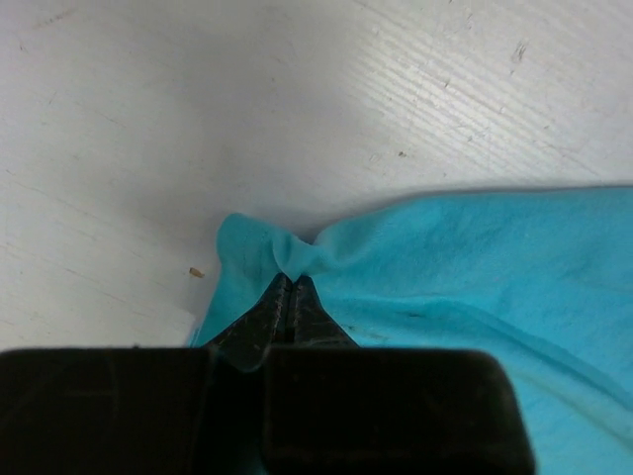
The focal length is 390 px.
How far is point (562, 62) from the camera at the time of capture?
135 millimetres

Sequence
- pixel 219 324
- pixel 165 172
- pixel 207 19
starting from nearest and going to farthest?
pixel 207 19
pixel 165 172
pixel 219 324

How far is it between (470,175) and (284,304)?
0.09m

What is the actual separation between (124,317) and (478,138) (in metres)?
0.17

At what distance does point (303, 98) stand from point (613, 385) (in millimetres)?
196

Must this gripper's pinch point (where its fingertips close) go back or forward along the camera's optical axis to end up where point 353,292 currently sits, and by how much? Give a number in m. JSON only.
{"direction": "forward", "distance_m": 0.019}

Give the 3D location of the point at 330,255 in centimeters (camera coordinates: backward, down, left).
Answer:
(-16.1, 0.6, -0.9)

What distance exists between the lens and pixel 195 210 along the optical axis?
16.3 cm

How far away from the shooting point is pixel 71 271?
0.18 meters

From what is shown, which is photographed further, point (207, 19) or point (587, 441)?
point (587, 441)

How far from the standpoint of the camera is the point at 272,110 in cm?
14.6

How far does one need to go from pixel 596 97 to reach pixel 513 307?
0.288ft

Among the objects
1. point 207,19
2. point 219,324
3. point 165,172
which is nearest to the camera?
point 207,19

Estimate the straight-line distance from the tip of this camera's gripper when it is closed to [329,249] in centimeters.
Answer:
2.2

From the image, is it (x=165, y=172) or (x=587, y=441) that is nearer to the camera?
(x=165, y=172)

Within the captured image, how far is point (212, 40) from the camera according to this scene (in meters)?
0.14

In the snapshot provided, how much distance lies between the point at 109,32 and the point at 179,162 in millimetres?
51

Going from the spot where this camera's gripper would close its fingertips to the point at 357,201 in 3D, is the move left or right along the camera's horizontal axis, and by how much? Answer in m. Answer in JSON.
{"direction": "right", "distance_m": 0.025}

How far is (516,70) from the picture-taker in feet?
0.45

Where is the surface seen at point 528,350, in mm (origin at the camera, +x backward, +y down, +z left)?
(-179, 51, -102)

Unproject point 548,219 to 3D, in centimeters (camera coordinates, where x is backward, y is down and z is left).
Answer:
(-15.3, -0.9, -9.5)

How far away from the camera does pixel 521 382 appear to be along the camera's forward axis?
185mm

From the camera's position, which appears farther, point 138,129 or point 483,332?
point 483,332

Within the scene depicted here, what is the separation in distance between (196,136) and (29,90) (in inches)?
2.59

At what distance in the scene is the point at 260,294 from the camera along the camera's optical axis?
170mm

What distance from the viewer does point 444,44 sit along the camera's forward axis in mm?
135

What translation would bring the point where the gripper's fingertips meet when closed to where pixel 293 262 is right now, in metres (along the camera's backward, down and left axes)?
(-0.009, -0.008, 0.001)
